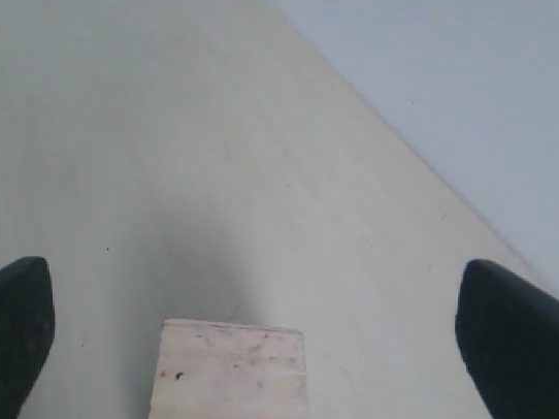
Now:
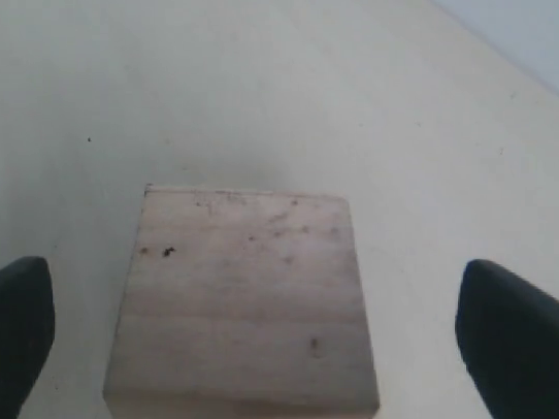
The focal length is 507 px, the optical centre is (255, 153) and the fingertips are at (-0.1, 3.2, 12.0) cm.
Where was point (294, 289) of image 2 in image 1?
[263, 407]
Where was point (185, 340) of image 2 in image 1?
out of view
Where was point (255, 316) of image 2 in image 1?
out of view
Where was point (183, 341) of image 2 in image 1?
out of view
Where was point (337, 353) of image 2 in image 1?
out of view
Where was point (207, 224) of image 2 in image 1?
[205, 353]
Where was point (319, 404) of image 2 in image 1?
out of view
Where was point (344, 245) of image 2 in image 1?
[299, 372]
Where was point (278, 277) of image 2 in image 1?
[253, 397]
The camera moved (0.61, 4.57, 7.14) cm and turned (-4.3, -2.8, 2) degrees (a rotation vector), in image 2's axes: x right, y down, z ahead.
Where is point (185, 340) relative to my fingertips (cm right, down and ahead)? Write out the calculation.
Same point in image 1: out of view, so can't triangulate
Depth ≈ 12.4 cm
Right of the camera = (x - centre x) × depth / focal length = (185 - 255) × 12.4 / 507 = -1.7 cm
Down from the camera = (y - centre y) × depth / focal length = (340 - 153) × 12.4 / 507 = 4.6 cm
From the fingertips = (right, down, depth) - fingertips = (-1.7, 4.6, 12.4) - (-0.1, 3.2, 12.0) = (-1.6, 1.4, 0.4) cm
Would closing now pinch that exact spot? maybe
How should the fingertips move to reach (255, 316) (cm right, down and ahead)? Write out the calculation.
Same point in image 1: out of view, so can't triangulate
Depth ≈ 12.7 cm
Right of the camera = (x - centre x) × depth / focal length = (255 - 255) × 12.7 / 507 = 0.0 cm
Down from the camera = (y - centre y) × depth / focal length = (316 - 153) × 12.7 / 507 = 4.1 cm
From the fingertips = (right, down, depth) - fingertips = (0.0, 4.1, 12.7) - (-0.1, 3.2, 12.0) = (0.1, 0.9, 0.7) cm
Would closing now pinch that exact spot? maybe
